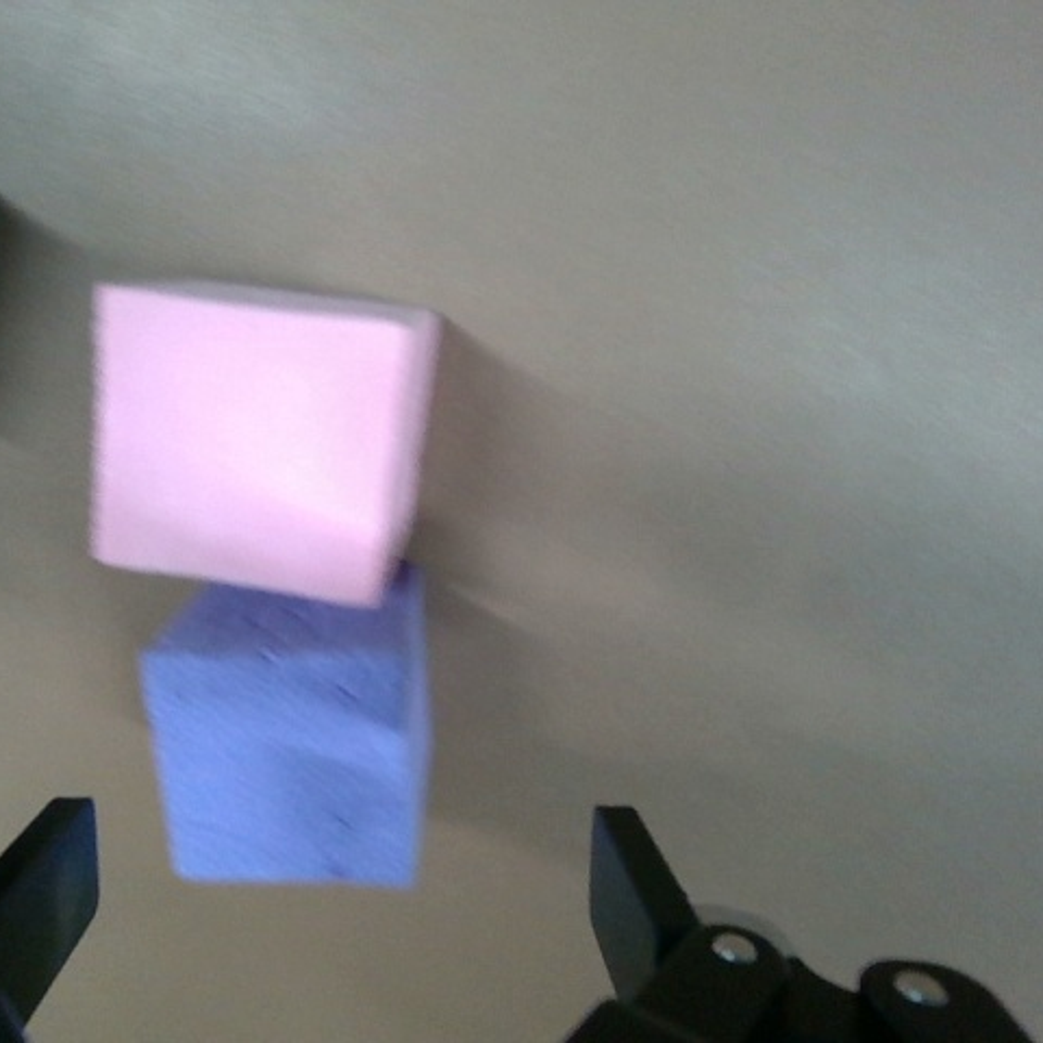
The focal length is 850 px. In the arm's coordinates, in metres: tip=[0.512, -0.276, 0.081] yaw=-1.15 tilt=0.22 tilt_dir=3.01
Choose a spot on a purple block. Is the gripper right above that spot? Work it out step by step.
Purple block: at (283, 748)
Where the gripper would land: (365, 775)
Error right in the image ≈ -0.018 m
Error up in the image ≈ 0.006 m
Image right, in the arm's axes = (cos(yaw), sin(yaw)) = (cos(-1.15), sin(-1.15)) = (0.408, -0.913)
Image up, in the arm's axes = (-sin(yaw), cos(yaw)) = (0.913, 0.408)
Move = error right × image right + error up × image up = -0.018 × (0.408, -0.913) + 0.006 × (0.913, 0.408) = (-0.002, 0.019) m
Target = tip + move = (0.512, -0.276) + (-0.002, 0.019) = (0.510, -0.257) m
Distance to move = √((-0.002)² + 0.019²) = 0.019 m
Lined up (within 0.02 m)? 0.019 < 0.02, so yes
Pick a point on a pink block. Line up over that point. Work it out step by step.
Pink block: at (255, 433)
Where the gripper would land: (365, 775)
Error right in the image ≈ -0.019 m
Error up in the image ≈ 0.078 m
Image right, in the arm's axes = (cos(yaw), sin(yaw)) = (cos(-1.15), sin(-1.15)) = (0.408, -0.913)
Image up, in the arm's axes = (-sin(yaw), cos(yaw)) = (0.913, 0.408)
Move = error right × image right + error up × image up = -0.019 × (0.408, -0.913) + 0.078 × (0.913, 0.408) = (0.063, 0.049) m
Target = tip + move = (0.512, -0.276) + (0.063, 0.049) = (0.575, -0.227) m
Distance to move = √(0.063² + 0.049²) = 0.080 m
Already lined up (within 0.02 m)? 0.080 ≥ 0.02, so no
